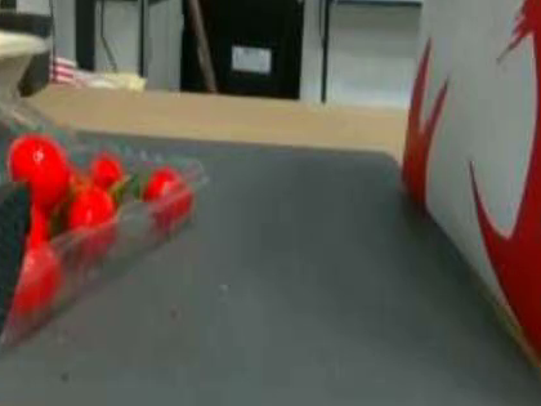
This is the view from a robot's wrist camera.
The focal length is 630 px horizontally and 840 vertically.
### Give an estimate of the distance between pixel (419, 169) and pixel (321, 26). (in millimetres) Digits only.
2340

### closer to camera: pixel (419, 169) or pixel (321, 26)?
pixel (419, 169)

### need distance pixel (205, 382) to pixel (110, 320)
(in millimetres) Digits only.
64

